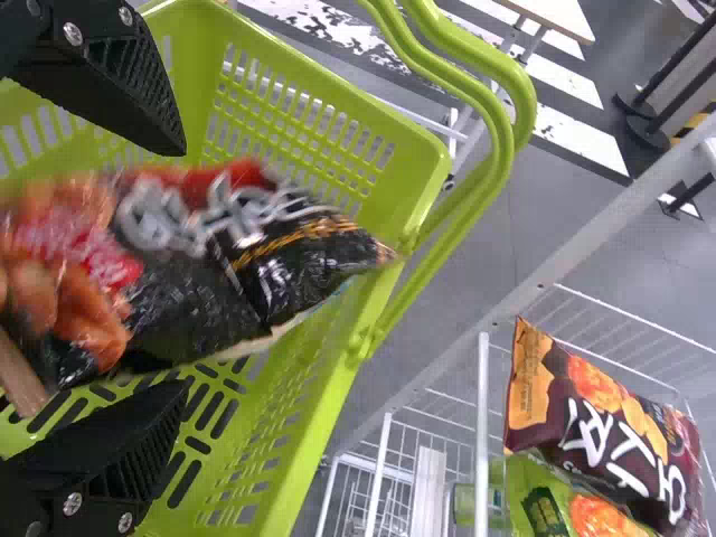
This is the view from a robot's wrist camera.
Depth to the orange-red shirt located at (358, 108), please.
This image doesn't seem to have an orange-red shirt in it.
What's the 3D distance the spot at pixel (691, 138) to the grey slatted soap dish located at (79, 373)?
I can't spot any grey slatted soap dish.
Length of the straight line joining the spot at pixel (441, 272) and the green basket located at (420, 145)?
My estimate is 1216 mm.
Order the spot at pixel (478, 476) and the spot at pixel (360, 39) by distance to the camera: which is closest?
That's the spot at pixel (478, 476).
